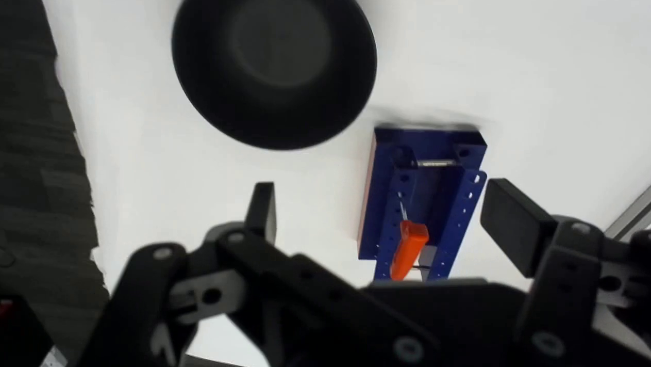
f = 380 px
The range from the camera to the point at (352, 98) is 363 millimeters.
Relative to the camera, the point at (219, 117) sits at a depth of 367 millimeters.
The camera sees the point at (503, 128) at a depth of 443 millimeters.
